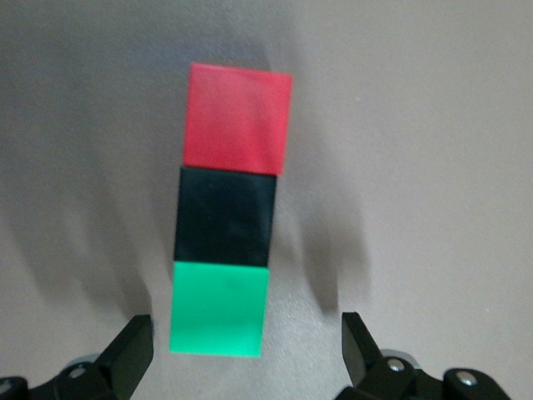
The horizontal and vertical correction to target the green cube seen at 219,310 is 8 millimeters left and 24 millimeters up.
